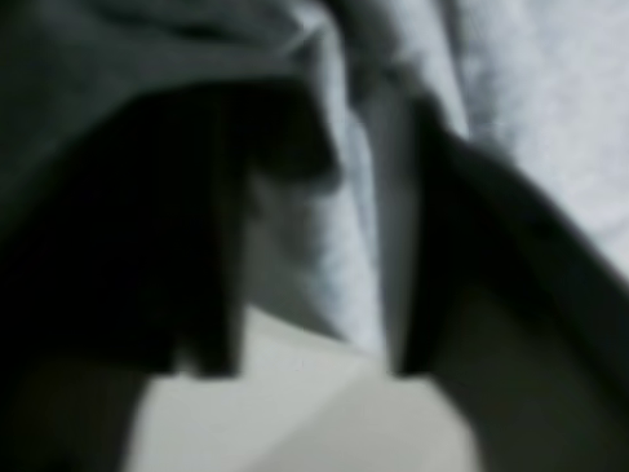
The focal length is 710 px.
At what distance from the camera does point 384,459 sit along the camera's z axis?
10.18 inches

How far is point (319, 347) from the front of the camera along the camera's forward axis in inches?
7.12

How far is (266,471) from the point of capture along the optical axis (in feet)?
0.671

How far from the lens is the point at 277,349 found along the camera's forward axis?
16.6cm
